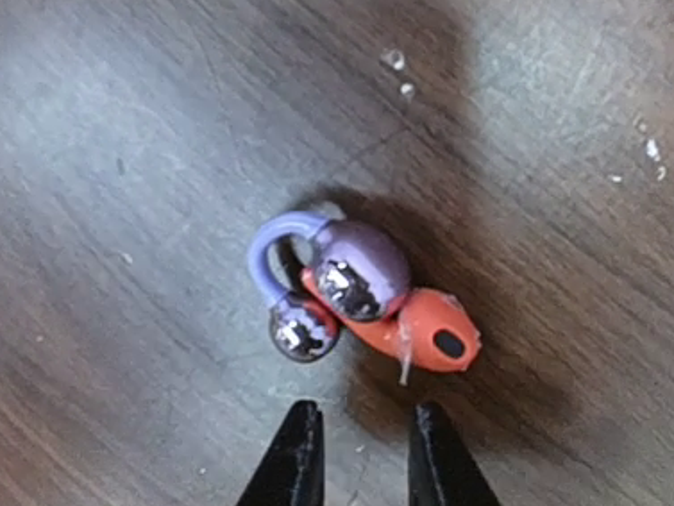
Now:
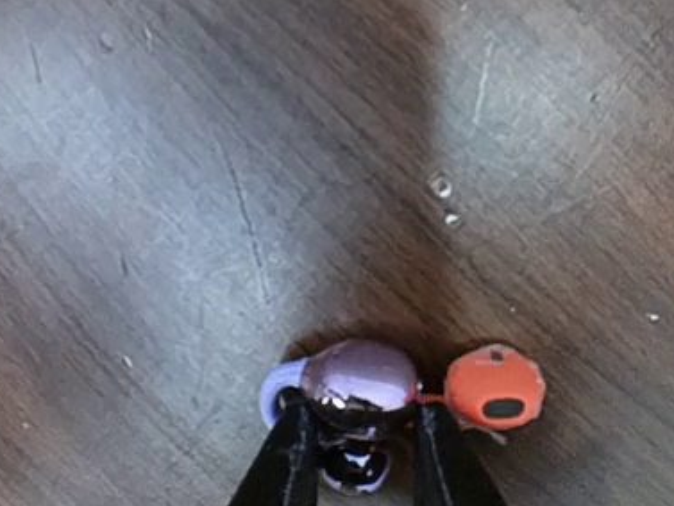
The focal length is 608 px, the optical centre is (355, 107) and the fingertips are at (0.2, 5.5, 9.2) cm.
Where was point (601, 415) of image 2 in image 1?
[577, 286]
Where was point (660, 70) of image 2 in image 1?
out of view
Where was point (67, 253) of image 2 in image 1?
[71, 160]
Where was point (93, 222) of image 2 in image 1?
[93, 128]
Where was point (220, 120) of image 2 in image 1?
[198, 21]
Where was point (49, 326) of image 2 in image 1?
[57, 233]
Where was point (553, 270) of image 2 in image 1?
[508, 133]
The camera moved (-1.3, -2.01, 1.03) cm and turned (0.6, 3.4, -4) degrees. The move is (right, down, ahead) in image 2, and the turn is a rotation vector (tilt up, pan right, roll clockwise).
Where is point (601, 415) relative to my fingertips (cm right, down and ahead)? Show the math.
Match in image 1: (577, 286)
Lens distortion: too large to triangulate
Estimated depth ≈ 9.5 cm
Right of the camera ≈ 4.5 cm
Down from the camera ≈ 5.6 cm
From the fingertips = (right, down, depth) − fingertips = (4.5, 5.6, 9.5) − (0.2, 5.5, 9.2) = (4.3, 0.1, 0.3) cm
Between the fingers? maybe
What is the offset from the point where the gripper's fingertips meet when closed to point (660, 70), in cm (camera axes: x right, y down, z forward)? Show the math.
Match in image 1: out of view, so can't triangulate
Estimated depth ≈ 9.3 cm
Right of the camera ≈ 5.1 cm
Down from the camera ≈ -0.6 cm
From the fingertips = (right, down, depth) − fingertips = (5.1, -0.6, 9.3) − (0.2, 5.5, 9.2) = (4.9, -6.1, 0.1) cm
Between the fingers? no
